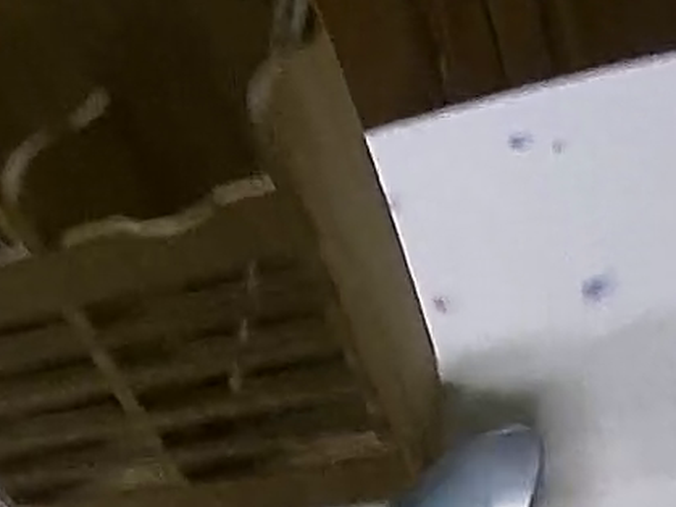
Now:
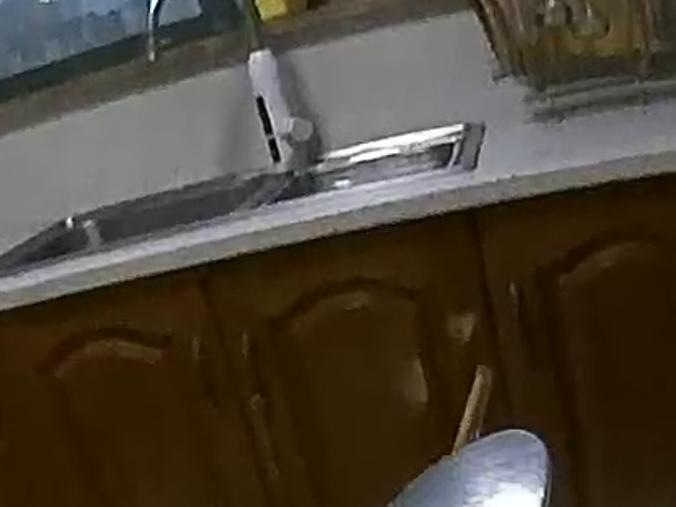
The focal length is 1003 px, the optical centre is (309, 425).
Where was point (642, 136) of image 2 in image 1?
out of view
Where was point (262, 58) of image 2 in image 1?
out of view
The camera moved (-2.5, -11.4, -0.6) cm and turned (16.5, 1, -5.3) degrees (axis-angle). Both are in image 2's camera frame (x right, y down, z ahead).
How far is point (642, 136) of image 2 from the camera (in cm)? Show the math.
In image 1: out of view, so can't triangulate
Estimated depth ≈ 119.1 cm
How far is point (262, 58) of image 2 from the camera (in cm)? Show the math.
In image 1: out of view, so can't triangulate
Estimated depth ≈ 153.7 cm
